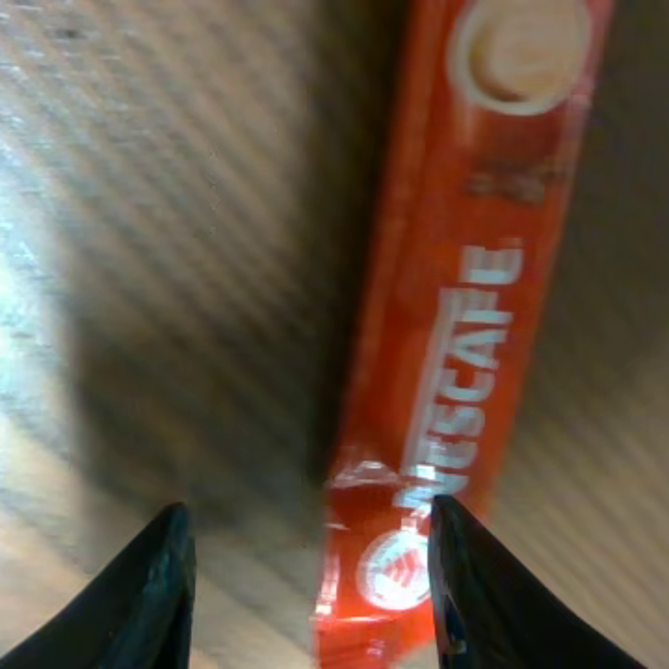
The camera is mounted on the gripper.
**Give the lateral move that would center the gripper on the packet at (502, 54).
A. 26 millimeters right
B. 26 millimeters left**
A.

